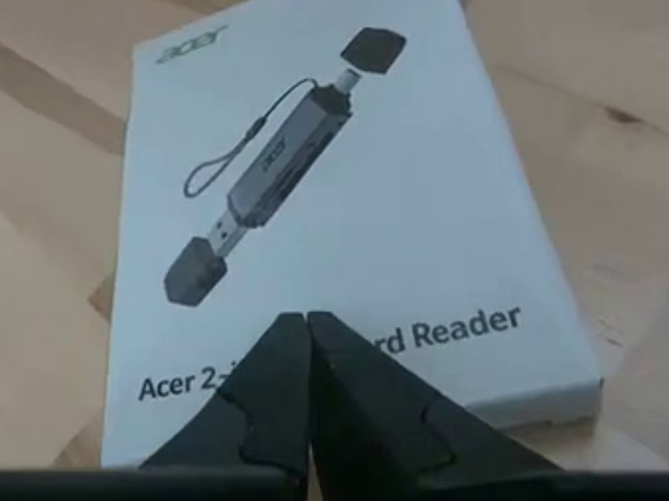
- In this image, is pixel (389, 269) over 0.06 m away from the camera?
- Yes
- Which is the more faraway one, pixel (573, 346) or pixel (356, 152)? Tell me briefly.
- Pixel (356, 152) is farther.
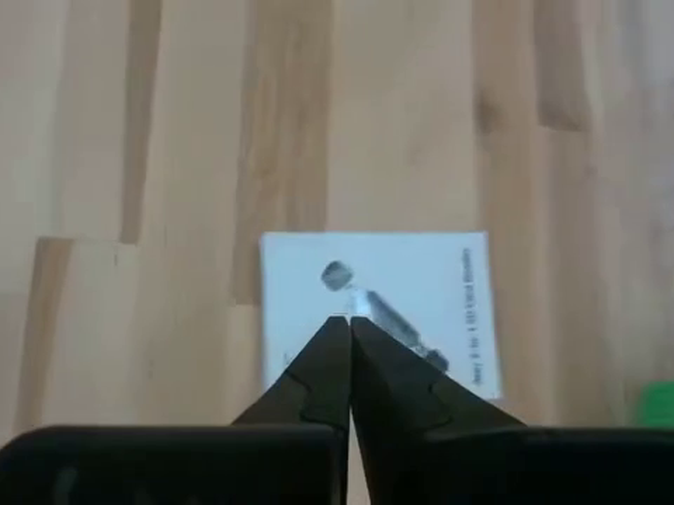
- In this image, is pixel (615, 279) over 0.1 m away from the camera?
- Yes
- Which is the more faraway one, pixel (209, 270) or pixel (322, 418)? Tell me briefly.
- Pixel (209, 270) is farther.
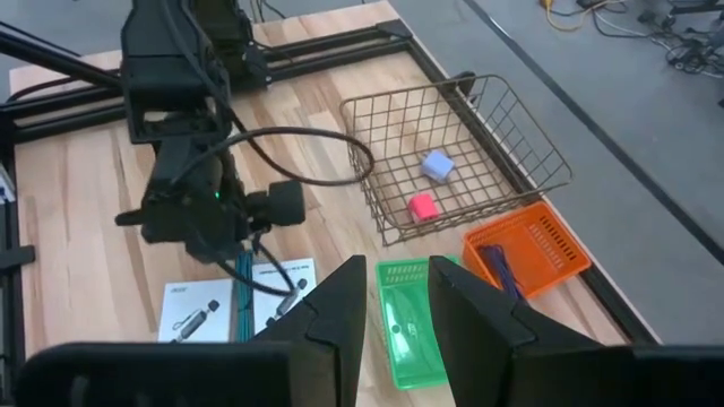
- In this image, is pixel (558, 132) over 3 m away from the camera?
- No
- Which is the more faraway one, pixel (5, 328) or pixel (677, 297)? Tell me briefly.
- Pixel (677, 297) is farther.
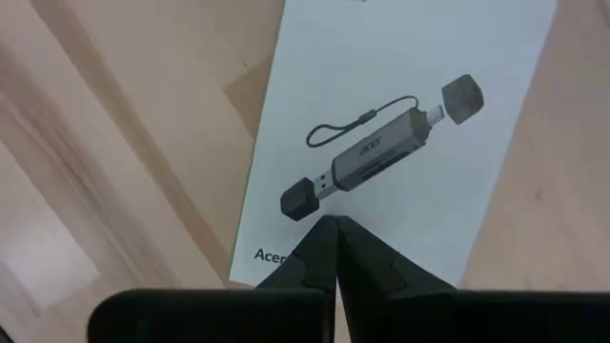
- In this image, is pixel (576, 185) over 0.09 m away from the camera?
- Yes
